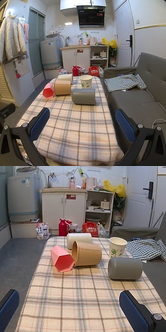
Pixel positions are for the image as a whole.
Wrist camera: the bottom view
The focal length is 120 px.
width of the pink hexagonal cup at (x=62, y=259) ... 0.06 m.
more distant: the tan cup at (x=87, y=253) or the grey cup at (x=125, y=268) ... The tan cup.
